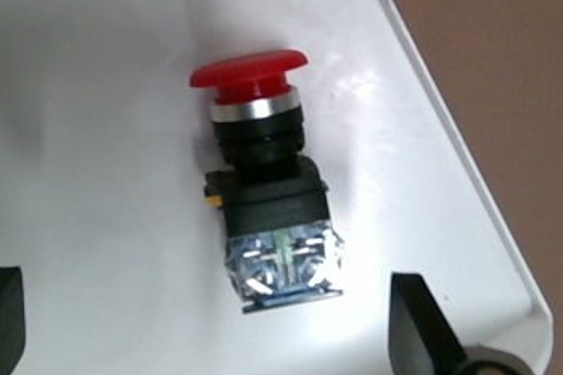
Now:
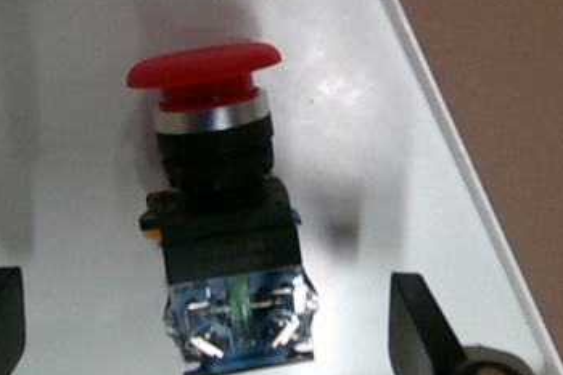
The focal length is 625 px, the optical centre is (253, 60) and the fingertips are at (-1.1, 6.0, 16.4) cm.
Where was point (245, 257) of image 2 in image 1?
[286, 215]
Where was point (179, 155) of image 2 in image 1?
[231, 137]
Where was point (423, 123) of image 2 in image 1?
[424, 111]
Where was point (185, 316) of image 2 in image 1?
[242, 262]
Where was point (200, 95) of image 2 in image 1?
[246, 91]
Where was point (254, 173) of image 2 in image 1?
[290, 150]
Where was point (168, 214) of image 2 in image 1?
[224, 185]
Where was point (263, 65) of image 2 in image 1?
[293, 66]
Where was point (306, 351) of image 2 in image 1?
[337, 289]
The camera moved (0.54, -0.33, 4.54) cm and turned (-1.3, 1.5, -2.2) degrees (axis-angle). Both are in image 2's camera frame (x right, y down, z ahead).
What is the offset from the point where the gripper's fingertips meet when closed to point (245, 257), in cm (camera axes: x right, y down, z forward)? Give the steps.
Same point in image 1: (286, 215)
Lens distortion: small
Without the rotation = (286, 215) rotated by (1.3, -1.5, 2.2) degrees = (264, 201)
Shift in y = 201 - 257 = -56 px
Pixels from centre = 201 - 60 = 141 px
Depth = (focal length · move down - pixels from centre · move ahead) / shift = (625 · (-0.33) - 141 · 4.54) / (-56) = (-206.25 - 640.14) / (-56) = -846.39 / (-56) = 15.1 cm
Right of the camera = (x - centre x) · depth / focal length = (245 - 253) · 15.1 / 625 = -0.2 cm
Down from the camera = (y - centre y) · depth / focal length = (257 - 60) · 15.1 / 625 = 4.8 cm
Offset = (right, down, depth) - fingertips = (-0.2, 4.8, 15.1) - (-1.1, 6.0, 16.4) = (0.9, -1.2, -1.3) cm
Is that point where the fingertips would close? maybe
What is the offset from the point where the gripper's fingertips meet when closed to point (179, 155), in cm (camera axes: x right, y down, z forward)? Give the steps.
Same point in image 1: (231, 137)
Lens distortion: small
Without the rotation = (231, 137) rotated by (1.3, -1.5, 2.2) degrees = (212, 122)
Shift in x = 212 - 179 = 33 px
Pixels from centre = 212 - 253 = -41 px
Depth = (focal length · move right - pixels from centre · move ahead) / shift = (625 · 0.54 - (-41) · 4.54) / 33 = (337.5 - (-186.14)) / 33 = 523.64 / 33 = 15.9 cm
Right of the camera = (x - centre x) · depth / focal length = (179 - 253) · 15.9 / 625 = -1.9 cm
Down from the camera = (y - centre y) · depth / focal length = (155 - 60) · 15.9 / 625 = 2.4 cm
Offset = (right, down, depth) - fingertips = (-1.9, 2.4, 15.9) - (-1.1, 6.0, 16.4) = (-0.8, -3.6, -0.5) cm
Is that point where the fingertips would close? no
